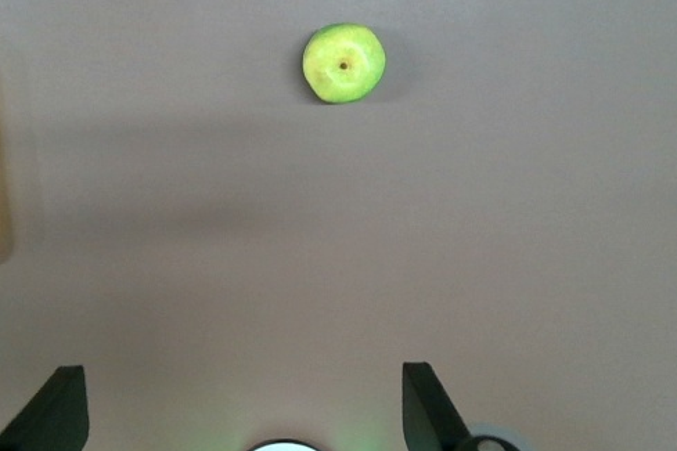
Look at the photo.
Input: What's the apple at (342, 60)'s width, in m? Roughly is fine.
Output: 0.08 m.
Input: Camera distance of the apple at (342, 60), in m? Roughly is fine.
Output: 0.51 m.
